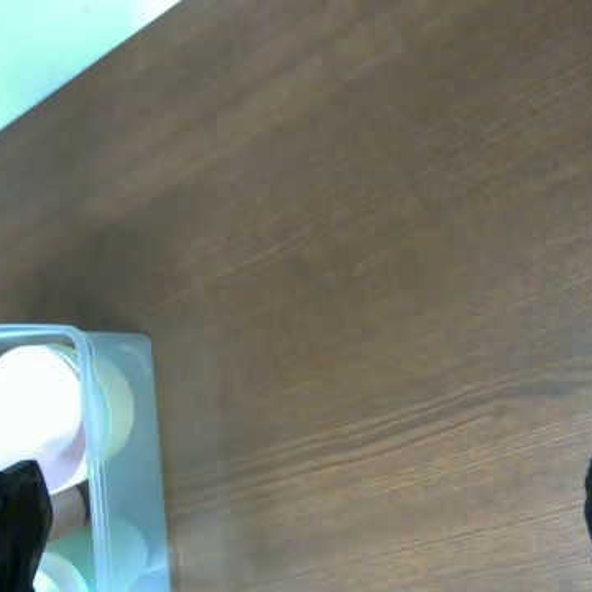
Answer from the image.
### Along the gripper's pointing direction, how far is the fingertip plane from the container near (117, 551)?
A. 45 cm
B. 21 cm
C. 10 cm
B. 21 cm

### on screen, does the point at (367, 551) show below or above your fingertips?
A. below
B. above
A. below

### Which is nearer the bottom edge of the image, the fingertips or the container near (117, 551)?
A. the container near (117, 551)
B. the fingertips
A. the container near (117, 551)

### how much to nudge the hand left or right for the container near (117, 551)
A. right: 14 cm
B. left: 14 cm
B. left: 14 cm

